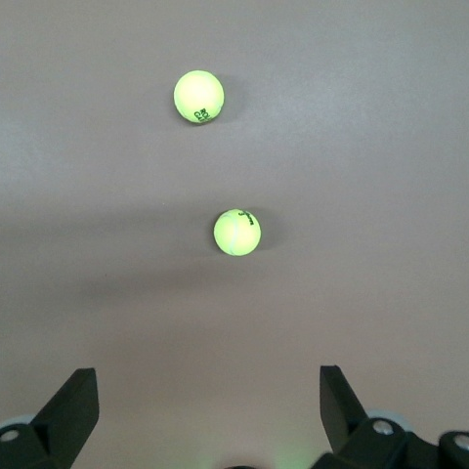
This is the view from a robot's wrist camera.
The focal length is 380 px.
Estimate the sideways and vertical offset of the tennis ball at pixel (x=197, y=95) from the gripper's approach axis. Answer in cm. Left: 3.2 centimeters; up: 20.1 centimeters
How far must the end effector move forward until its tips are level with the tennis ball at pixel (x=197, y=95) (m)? Roughly 0.344 meters
